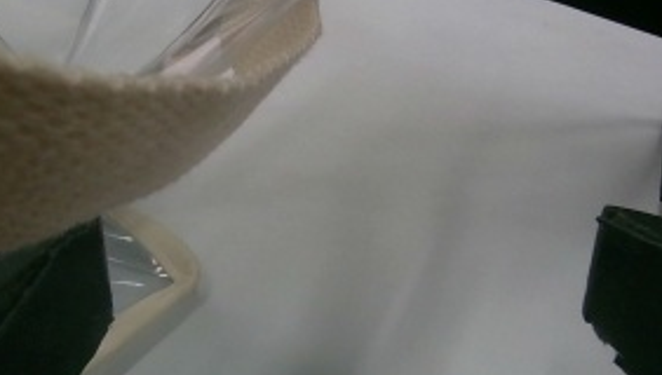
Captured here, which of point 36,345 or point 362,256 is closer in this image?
point 36,345

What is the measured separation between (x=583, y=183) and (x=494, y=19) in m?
0.234

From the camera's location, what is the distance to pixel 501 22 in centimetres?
46.7

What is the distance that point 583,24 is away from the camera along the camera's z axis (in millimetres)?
517

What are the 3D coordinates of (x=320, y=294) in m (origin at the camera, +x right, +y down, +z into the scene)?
(-0.004, 0.039, 0.185)

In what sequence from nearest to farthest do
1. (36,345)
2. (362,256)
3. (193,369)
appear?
(36,345)
(193,369)
(362,256)

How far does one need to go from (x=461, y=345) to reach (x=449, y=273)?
3.4cm

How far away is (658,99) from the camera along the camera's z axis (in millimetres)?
403

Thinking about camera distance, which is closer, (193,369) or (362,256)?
(193,369)

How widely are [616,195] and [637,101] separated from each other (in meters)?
0.147

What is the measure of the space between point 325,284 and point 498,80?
24.3cm

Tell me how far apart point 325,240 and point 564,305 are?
0.099 m

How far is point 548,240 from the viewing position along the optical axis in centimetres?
24.0

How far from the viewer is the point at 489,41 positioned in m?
0.423

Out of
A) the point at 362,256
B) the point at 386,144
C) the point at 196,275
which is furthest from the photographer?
the point at 386,144

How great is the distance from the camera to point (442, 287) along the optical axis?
0.662ft

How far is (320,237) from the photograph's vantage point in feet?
0.682

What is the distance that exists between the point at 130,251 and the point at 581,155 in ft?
0.850

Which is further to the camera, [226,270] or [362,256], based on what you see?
[362,256]

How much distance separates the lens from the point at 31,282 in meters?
0.065

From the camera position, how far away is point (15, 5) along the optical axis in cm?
31.4

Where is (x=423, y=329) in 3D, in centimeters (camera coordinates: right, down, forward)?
(3.3, 5.1, 18.4)

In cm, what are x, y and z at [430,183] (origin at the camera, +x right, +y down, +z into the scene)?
(4.8, -0.2, 25.4)
